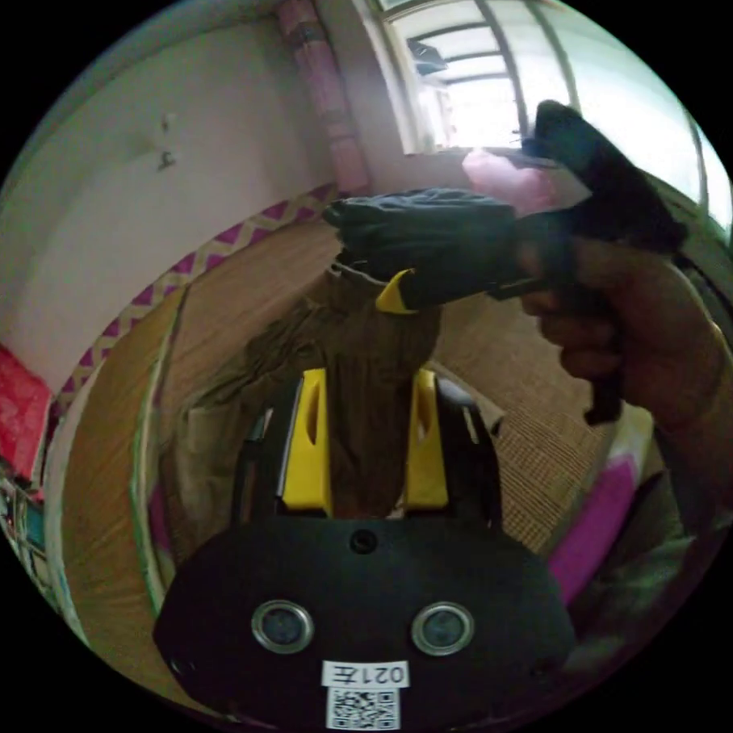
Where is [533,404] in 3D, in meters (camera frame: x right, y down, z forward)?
(0.298, 0.067, 0.339)

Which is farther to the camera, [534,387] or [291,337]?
[291,337]

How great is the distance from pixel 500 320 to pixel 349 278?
47.6 centimetres

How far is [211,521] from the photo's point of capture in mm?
305

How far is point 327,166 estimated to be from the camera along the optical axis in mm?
1945

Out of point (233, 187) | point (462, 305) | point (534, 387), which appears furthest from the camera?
point (233, 187)

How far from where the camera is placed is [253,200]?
5.715 feet

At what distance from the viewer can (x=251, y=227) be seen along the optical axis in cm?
186.9

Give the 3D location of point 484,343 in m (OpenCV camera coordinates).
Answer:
(0.251, -0.050, 0.444)

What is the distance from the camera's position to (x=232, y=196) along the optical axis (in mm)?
1599

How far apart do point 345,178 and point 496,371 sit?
97.19 inches

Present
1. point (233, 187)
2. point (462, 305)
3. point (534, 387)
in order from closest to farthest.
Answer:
1. point (534, 387)
2. point (462, 305)
3. point (233, 187)

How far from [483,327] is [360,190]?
2.335 metres

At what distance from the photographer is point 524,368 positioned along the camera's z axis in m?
0.387

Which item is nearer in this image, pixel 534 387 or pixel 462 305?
pixel 534 387

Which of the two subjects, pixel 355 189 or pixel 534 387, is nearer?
pixel 534 387

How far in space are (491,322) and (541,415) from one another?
0.801 ft

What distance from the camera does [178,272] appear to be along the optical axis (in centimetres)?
161.1

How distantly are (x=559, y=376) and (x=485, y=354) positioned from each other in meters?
0.164

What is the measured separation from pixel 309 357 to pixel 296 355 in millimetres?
43

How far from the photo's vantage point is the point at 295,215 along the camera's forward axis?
2071mm

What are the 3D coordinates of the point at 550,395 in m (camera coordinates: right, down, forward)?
(0.342, 0.053, 0.337)

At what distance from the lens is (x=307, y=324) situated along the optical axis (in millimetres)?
617
